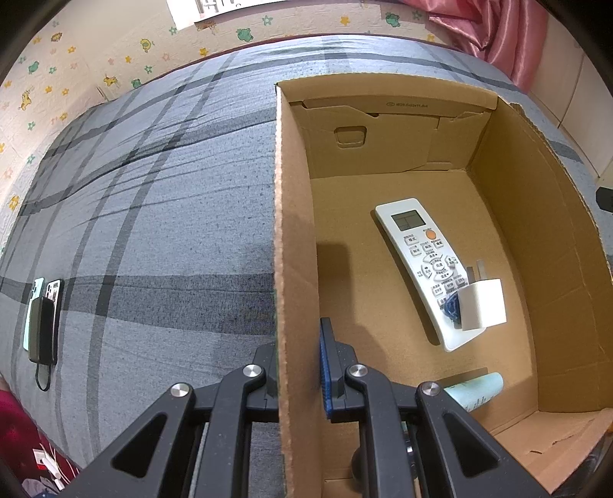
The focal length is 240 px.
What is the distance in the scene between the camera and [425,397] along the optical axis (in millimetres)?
62

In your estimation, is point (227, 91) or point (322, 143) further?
point (227, 91)

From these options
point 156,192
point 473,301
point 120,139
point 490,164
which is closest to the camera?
point 473,301

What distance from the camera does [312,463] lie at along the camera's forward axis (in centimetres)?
7.0

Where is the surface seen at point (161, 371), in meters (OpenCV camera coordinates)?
(-0.128, 0.096, 0.172)

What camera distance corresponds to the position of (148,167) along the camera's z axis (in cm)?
31.4

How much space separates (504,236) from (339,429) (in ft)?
0.79

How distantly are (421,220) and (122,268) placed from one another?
1.083ft

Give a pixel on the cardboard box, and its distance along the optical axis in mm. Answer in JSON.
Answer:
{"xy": [295, 230], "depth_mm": 103}

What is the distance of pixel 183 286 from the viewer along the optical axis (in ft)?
0.68

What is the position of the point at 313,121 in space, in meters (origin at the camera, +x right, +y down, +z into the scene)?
(0.010, -0.124, 0.176)

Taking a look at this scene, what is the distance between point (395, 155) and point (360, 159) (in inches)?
1.47

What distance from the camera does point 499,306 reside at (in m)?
0.11

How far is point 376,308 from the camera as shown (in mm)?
177

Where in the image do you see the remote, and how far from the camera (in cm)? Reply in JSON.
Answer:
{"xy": [423, 264], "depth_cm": 16.3}

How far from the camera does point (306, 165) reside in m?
0.16

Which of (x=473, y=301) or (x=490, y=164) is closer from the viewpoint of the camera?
(x=473, y=301)

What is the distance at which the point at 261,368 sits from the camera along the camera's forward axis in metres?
0.08

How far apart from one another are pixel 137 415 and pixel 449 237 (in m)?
0.34
